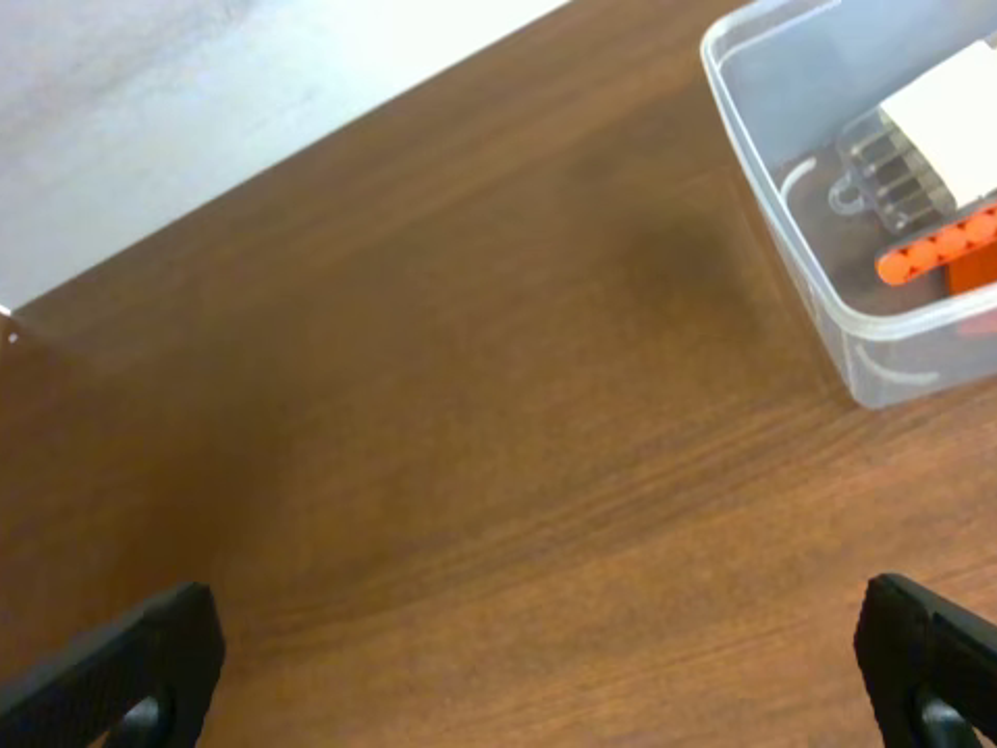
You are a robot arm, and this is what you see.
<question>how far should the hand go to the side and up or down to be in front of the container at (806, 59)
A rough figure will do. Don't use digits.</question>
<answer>One hundred thirty-one millimetres right; sixty-seven millimetres up.</answer>
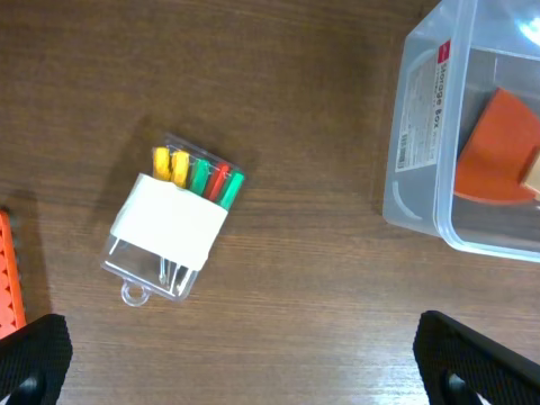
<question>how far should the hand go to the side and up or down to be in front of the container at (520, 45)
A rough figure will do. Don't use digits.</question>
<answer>Two hundred thirty millimetres right; fifty-eight millimetres up.</answer>
